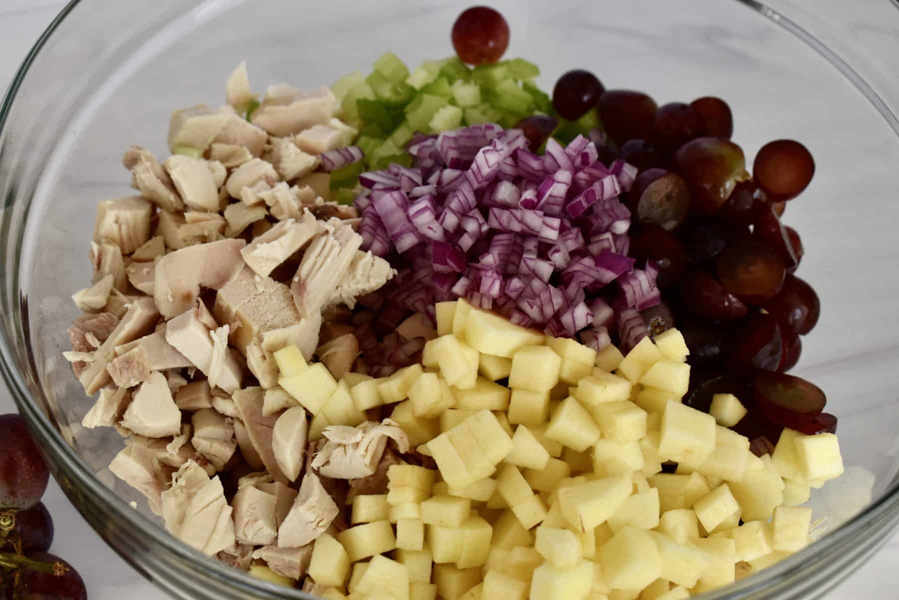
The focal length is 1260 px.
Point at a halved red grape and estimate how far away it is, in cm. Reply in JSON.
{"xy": [710, 172], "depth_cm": 35.6}
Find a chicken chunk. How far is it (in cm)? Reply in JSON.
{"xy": [357, 449], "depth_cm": 31.5}
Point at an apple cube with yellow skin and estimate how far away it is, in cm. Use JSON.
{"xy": [498, 335], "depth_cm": 32.2}
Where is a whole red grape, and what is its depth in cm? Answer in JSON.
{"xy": [480, 35], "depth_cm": 41.9}
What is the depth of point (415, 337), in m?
0.347
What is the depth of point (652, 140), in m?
0.386
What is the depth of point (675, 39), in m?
0.453
